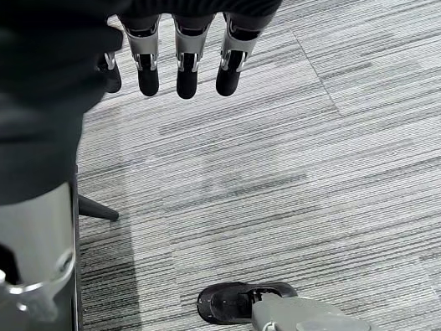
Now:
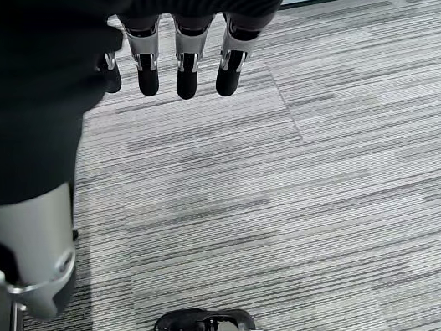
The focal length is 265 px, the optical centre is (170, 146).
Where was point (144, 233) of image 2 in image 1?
[181, 212]
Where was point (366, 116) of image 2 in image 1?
[407, 83]
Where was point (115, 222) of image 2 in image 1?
[152, 203]
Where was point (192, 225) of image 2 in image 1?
[227, 203]
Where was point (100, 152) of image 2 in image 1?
[133, 138]
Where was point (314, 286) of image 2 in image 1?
[358, 258]
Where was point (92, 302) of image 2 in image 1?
[136, 278]
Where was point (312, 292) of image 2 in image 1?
[356, 264]
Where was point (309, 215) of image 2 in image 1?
[349, 189]
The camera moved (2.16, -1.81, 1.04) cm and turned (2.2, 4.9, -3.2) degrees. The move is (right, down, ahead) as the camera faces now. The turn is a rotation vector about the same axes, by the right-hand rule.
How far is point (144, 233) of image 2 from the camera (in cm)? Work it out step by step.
Same point in image 1: (181, 212)
Lens distortion: small
Corrected for the turn = (181, 212) rotated by (-2.2, -4.9, 3.2) degrees = (154, 223)
Shift in x = 154 − 144 = 10 px
Pixels from centre = 154 − 170 = -16 px
Depth = (focal length × move right − pixels from centre × move ahead) ÷ shift = (265 × 2.16 − (-16) × 1.04) ÷ 10 = (572.4 − (-16.64)) ÷ 10 = 589.04 ÷ 10 = 58.9 cm
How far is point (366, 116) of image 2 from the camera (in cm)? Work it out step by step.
Same point in image 1: (407, 83)
Lens distortion: small
Corrected for the turn = (407, 83) rotated by (-2.2, -4.9, 3.2) degrees = (370, 109)
Shift in y = 109 − 116 = -7 px, too small to triangulate
Estimated depth ≈ 66.0 cm
